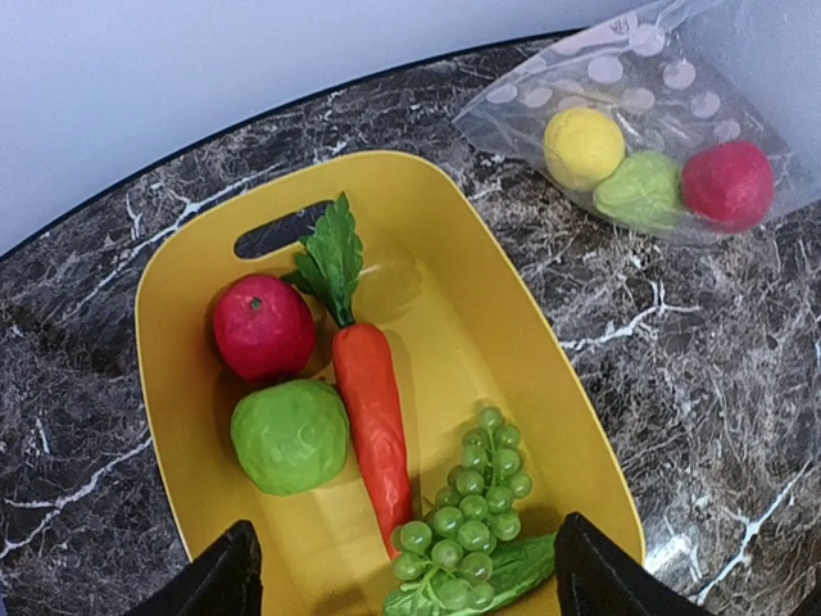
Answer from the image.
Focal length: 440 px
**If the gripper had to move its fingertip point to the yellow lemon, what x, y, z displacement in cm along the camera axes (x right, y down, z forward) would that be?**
14.5, -20.0, 21.5

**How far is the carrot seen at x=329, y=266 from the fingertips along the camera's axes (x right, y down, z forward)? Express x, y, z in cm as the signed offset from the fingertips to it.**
-5.0, -8.3, 20.4

